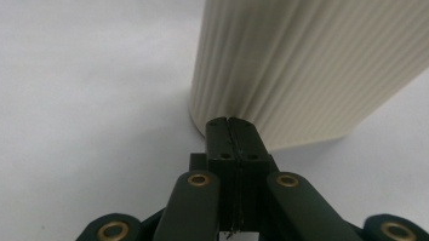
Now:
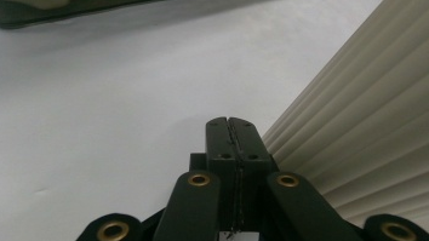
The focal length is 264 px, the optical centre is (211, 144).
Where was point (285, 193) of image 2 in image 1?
on the gripper
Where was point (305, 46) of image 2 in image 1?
out of view
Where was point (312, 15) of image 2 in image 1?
out of view
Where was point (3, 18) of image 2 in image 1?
out of view
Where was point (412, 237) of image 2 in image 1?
on the gripper
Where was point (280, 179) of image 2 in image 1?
on the gripper
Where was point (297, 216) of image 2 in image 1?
on the gripper
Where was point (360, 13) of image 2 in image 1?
out of view
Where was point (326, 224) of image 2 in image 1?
on the gripper
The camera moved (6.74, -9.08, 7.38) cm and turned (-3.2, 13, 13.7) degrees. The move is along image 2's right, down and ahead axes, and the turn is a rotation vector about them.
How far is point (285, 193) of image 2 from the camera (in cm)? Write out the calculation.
In image 1: it moves with the camera, so can't triangulate
Estimated depth ≈ 6.8 cm
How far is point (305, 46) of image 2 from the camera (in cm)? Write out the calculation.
In image 1: out of view, so can't triangulate
Estimated depth ≈ 18.4 cm
